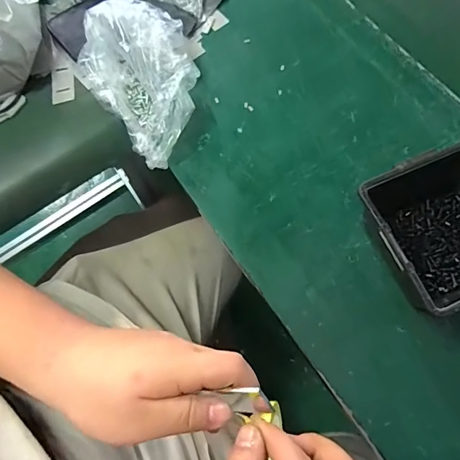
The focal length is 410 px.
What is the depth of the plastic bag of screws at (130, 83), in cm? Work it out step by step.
Opposite edges: (91, 8), (186, 125)
Actual size ≈ 15.4 cm
Apparent size = √((186 - 91)² + (125 - 8)²) = 151 px
Depth = focal length × actual size / apparent size = 410 × 15.4 / 151 = 41.8 cm
